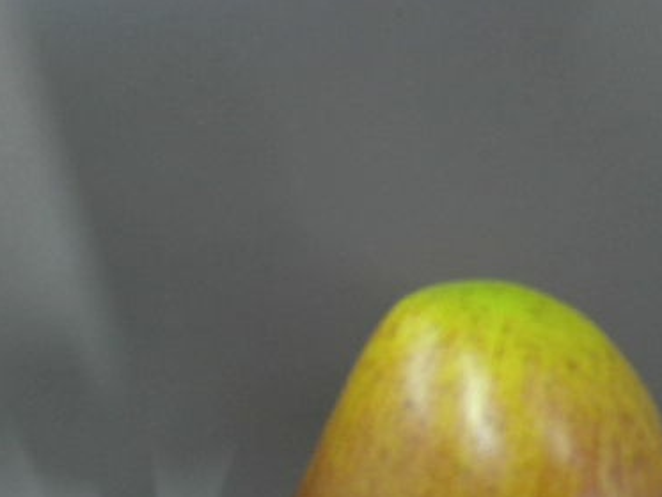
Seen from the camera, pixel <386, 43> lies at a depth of 14.2 cm.
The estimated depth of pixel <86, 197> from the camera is 14.6 cm.
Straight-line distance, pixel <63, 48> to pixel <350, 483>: 8.7 cm.
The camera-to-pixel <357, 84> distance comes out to 14.3 cm.
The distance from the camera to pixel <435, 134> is 14.4 cm.
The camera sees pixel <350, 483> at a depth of 12.0 cm.
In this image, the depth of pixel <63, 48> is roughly 14.2 cm.
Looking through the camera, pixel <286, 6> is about 14.1 cm away.
